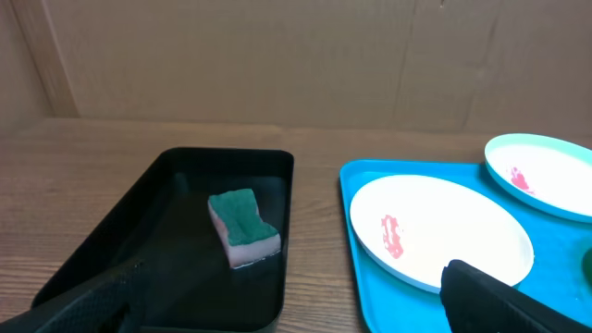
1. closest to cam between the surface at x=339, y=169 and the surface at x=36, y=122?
the surface at x=339, y=169
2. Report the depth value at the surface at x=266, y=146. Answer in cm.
approx. 54.0 centimeters
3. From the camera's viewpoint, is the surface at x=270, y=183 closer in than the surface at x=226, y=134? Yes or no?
yes
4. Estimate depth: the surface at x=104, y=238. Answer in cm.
approx. 29.5 centimeters
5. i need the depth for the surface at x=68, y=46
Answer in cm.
approx. 58.6 centimeters
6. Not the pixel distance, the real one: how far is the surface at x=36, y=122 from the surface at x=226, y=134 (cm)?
approx. 40.3 centimeters
